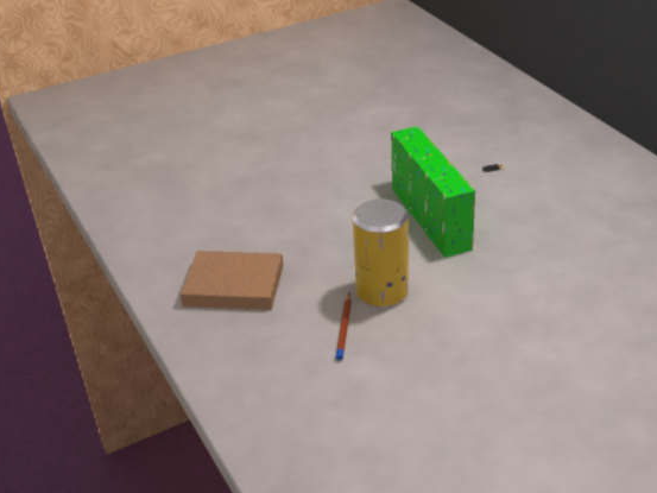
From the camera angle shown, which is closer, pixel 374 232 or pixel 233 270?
pixel 374 232

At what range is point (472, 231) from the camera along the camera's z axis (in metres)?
1.229

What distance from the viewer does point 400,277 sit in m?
1.146

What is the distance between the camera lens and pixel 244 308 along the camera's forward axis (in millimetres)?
1180

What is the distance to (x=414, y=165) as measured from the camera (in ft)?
4.147

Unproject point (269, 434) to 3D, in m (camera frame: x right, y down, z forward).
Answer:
(-0.063, 0.200, 1.014)

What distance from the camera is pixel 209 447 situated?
102.2 centimetres

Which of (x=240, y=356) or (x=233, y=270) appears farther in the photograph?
(x=233, y=270)

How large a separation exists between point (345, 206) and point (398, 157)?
0.105 m

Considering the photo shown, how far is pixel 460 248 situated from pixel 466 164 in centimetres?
22.2

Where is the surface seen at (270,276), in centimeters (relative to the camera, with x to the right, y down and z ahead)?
(-7.3, 3.7, 119.7)

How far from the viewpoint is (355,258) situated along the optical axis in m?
1.145

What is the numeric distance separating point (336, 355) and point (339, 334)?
1.57 inches

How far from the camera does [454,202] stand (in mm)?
1191

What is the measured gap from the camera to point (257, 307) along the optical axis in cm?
117.6

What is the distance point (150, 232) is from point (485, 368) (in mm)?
517
